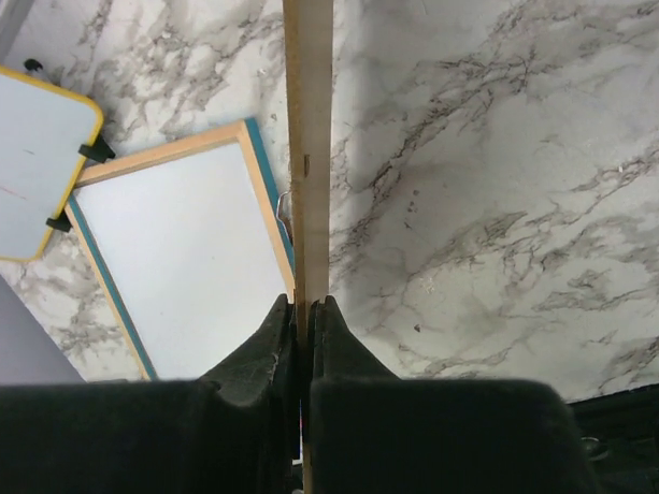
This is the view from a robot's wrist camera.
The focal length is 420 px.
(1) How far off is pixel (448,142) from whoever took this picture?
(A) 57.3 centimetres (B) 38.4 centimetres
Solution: (B) 38.4 centimetres
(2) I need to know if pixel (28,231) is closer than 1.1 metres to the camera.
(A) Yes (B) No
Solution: (A) Yes
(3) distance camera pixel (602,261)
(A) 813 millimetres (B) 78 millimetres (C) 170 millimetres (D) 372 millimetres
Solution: (D) 372 millimetres
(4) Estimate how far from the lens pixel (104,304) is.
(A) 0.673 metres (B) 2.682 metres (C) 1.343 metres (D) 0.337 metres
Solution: (A) 0.673 metres
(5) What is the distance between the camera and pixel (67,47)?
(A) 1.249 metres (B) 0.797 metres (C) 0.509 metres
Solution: (C) 0.509 metres
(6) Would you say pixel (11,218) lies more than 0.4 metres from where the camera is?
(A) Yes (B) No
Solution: (A) Yes
